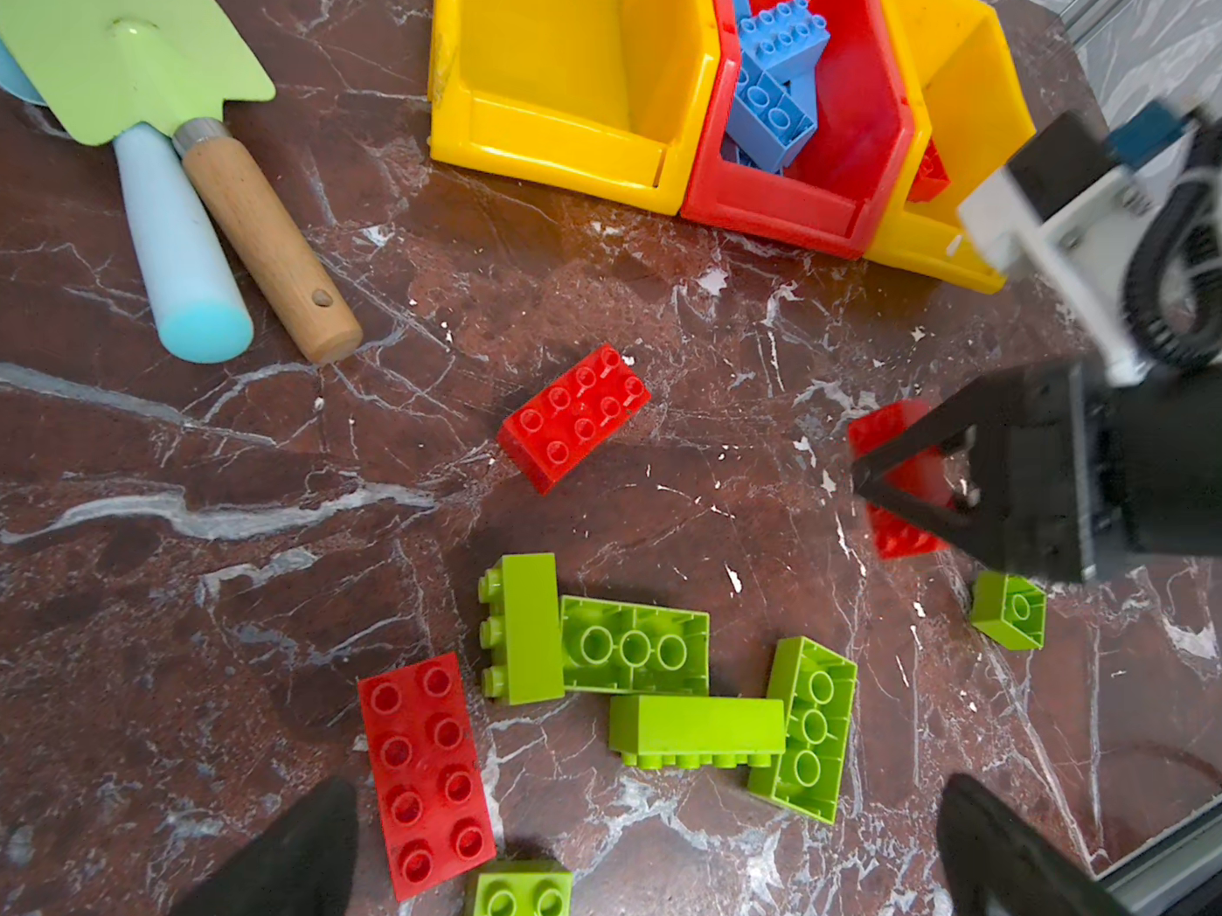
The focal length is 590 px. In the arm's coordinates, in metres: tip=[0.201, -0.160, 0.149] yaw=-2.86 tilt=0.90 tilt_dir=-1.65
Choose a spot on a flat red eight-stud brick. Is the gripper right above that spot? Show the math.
Flat red eight-stud brick: pixel (427, 773)
Where the gripper would land: (481, 760)
Gap right in the picture ≈ -0.020 m
Gap up in the picture ≈ -0.001 m
Picture right, in the arm's axes = (cos(yaw), sin(yaw)) = (cos(-2.86), sin(-2.86)) = (-0.961, -0.278)
Picture up, in the arm's axes = (-sin(yaw), cos(yaw)) = (0.278, -0.961)
Move = gap right × picture right + gap up × picture up = -0.020 × (-0.961, -0.278) + (-0.001) × (0.278, -0.961) = (0.019, 0.007) m
New position = tip + move = (0.201, -0.160) + (0.019, 0.007) = (0.220, -0.153) m
Length of the move = √(0.019² + 0.007²) = 0.02025 m
Lined up (within 0.02 m)? 0.02025 ≥ 0.02, so no
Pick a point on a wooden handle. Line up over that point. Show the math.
Wooden handle: pixel (273, 243)
Where the gripper would land: (481, 760)
Gap right in the picture ≈ -0.094 m
Gap up in the picture ≈ 0.167 m
Picture right, in the arm's axes = (cos(yaw), sin(yaw)) = (cos(-2.86), sin(-2.86)) = (-0.961, -0.278)
Picture up, in the arm's axes = (-sin(yaw), cos(yaw)) = (0.278, -0.961)
Move = gap right × picture right + gap up × picture up = -0.094 × (-0.961, -0.278) + 0.167 × (0.278, -0.961) = (0.137, -0.134) m
New position = tip + move = (0.201, -0.160) + (0.137, -0.134) = (0.338, -0.294) m
Length of the move = √(0.137² + (-0.134)²) = 0.192 m
Already lined up (within 0.02 m)? 0.192 ≥ 0.02, so no
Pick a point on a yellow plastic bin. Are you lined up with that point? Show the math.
Yellow plastic bin: pixel (565, 54)
Where the gripper would land: (481, 760)
Gap right in the picture ≈ 0.015 m
Gap up in the picture ≈ 0.343 m
Picture right, in the arm's axes = (cos(yaw), sin(yaw)) = (cos(-2.86), sin(-2.86)) = (-0.961, -0.278)
Picture up, in the arm's axes = (-sin(yaw), cos(yaw)) = (0.278, -0.961)
Move = gap right × picture right + gap up × picture up = 0.015 × (-0.961, -0.278) + 0.343 × (0.278, -0.961) = (0.081, -0.334) m
New position = tip + move = (0.201, -0.160) + (0.081, -0.334) = (0.282, -0.494) m
Length of the move = √(0.081² + (-0.334)²) = 0.344 m
Lined up (within 0.02 m)? 0.344 ≥ 0.02, so no
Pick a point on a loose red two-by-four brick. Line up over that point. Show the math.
Loose red two-by-four brick: pixel (573, 415)
Where the gripper would land: (481, 760)
Gap right in the picture ≈ 0.024 m
Gap up in the picture ≈ 0.127 m
Picture right, in the arm's axes = (cos(yaw), sin(yaw)) = (cos(-2.86), sin(-2.86)) = (-0.961, -0.278)
Picture up, in the arm's axes = (-sin(yaw), cos(yaw)) = (0.278, -0.961)
Move = gap right × picture right + gap up × picture up = 0.024 × (-0.961, -0.278) + 0.127 × (0.278, -0.961) = (0.012, -0.129) m
New position = tip + move = (0.201, -0.160) + (0.012, -0.129) = (0.213, -0.289) m
Length of the move = √(0.012² + (-0.129)²) = 0.130 m
Already lined up (within 0.02 m)? 0.130 ≥ 0.02, so no
